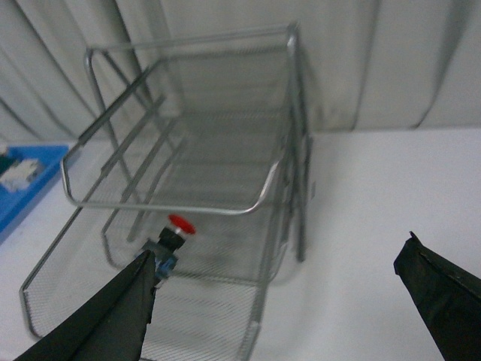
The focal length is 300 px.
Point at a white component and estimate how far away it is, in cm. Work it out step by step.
Pixel: (20, 174)
Endpoints: (7, 188), (36, 159)
Apparent size = √((36 - 7)² + (188 - 159)²) = 41 px
Physical size ≈ 8.6 cm
Distance = focal length · physical size / apparent size = 300 · 8.6 / 41 = 62.9 cm
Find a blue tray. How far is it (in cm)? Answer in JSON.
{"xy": [16, 202], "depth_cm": 60.3}
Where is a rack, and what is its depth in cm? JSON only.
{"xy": [174, 152], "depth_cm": 61.9}
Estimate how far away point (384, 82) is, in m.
0.505
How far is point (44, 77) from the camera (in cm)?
62.2
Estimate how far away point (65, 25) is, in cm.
52.5
